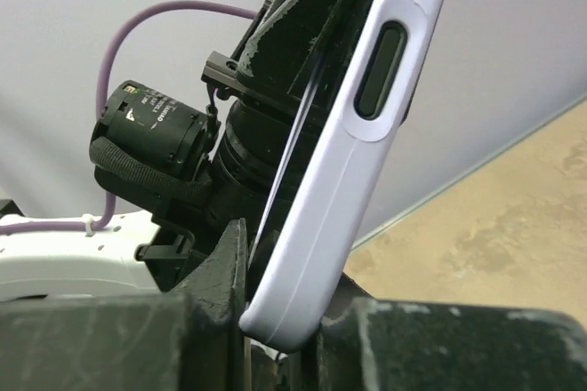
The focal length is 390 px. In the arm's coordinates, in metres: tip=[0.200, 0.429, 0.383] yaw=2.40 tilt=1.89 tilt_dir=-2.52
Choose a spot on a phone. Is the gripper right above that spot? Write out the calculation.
Phone: at (403, 4)
Spot straight below the gripper: below the picture
Gap right in the picture: about 0.067 m
Gap up in the picture: about -0.048 m (measured in the arm's xy plane; from this camera angle, the point appears above the landing spot)
Picture right, in the arm's axes = (cos(yaw), sin(yaw)) = (cos(2.40), sin(2.40)) = (-0.737, 0.675)
Picture up, in the arm's axes = (-sin(yaw), cos(yaw)) = (-0.675, -0.737)
Move = gap right * picture right + gap up * picture up = 0.067 * (-0.737, 0.675) + (-0.048) * (-0.675, -0.737) = (-0.017, 0.081) m
Goal = tip + move = (0.200, 0.429) + (-0.017, 0.081) = (0.183, 0.510) m
Distance to move = sqrt((-0.017)^2 + 0.081^2) = 0.083 m
Lined up (within 0.02 m)? 0.083 >= 0.02, so no
